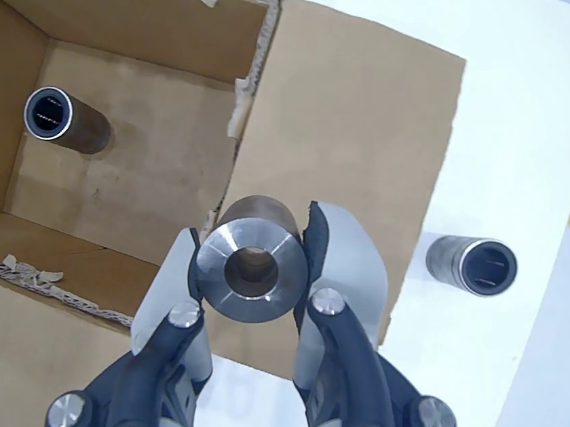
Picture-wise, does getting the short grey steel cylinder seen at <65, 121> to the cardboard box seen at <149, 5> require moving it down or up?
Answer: up
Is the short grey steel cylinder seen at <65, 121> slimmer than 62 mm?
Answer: yes
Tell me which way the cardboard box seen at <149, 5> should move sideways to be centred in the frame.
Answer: right
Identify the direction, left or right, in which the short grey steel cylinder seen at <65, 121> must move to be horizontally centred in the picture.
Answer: right
